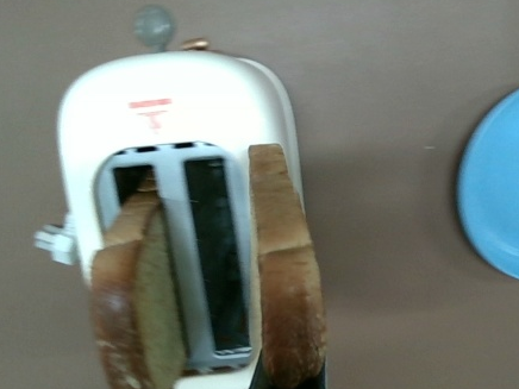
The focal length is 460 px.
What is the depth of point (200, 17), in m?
0.40
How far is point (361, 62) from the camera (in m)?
0.41
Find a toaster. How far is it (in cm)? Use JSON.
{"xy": [174, 111], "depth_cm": 25.6}
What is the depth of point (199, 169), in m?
0.28
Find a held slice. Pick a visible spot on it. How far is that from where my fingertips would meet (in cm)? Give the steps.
Where the fingertips would meet: at (291, 373), depth ≈ 16.4 cm
Held slice: at (287, 267), depth ≈ 12.7 cm
Forward = object depth - fingertip depth = 12.7 - 16.4 = -3.7 cm
Right of the fingertips ≈ 0.1 cm
Down from the fingertips ≈ -4.4 cm
Total distance = sqrt(forward^2 + right^2 + down^2) = sqrt((-3.7)^2 + 0.1^2 + (-4.4)^2) = 5.7 cm
